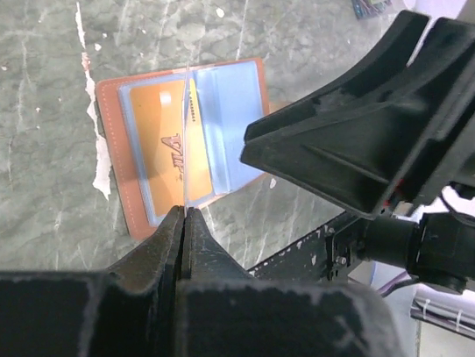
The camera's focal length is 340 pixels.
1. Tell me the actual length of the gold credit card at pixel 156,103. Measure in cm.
approx. 7.9 cm
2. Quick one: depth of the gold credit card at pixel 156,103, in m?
approx. 0.223 m
